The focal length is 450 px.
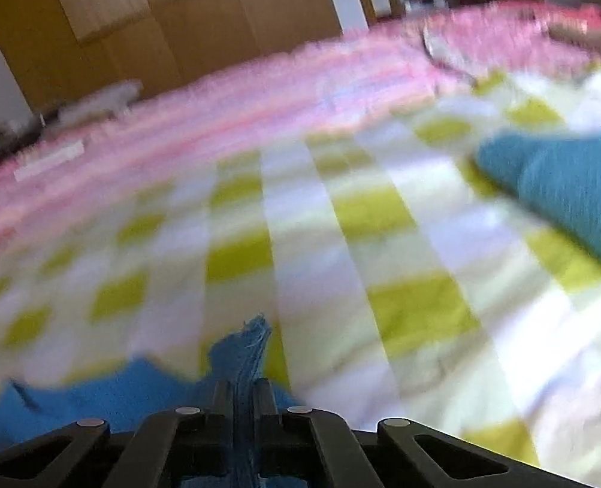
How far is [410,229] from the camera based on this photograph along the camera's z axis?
0.320 meters

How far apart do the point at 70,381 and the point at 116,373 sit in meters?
0.051

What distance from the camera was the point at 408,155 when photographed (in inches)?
16.19

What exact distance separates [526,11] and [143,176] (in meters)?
1.011

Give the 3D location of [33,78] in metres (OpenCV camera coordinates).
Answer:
(-1.406, -0.942, 1.999)

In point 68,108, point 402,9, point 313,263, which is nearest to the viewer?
point 313,263

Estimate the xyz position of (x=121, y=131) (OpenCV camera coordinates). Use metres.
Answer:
(-0.423, -0.279, 0.994)

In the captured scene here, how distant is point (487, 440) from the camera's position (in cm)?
17.9

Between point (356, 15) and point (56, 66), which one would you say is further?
point (356, 15)

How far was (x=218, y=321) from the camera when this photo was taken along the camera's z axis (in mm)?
295

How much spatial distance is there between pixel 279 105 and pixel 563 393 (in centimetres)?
62.3

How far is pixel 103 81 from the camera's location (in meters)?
2.079

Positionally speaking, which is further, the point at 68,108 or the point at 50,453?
the point at 68,108

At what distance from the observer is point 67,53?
77.39 inches

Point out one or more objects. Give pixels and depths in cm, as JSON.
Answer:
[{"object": "checked sheet", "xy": [364, 257], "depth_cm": 30.7}]

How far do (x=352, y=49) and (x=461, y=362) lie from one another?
2.846 ft

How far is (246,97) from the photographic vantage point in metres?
0.829

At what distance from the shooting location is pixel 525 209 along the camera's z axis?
0.966 ft
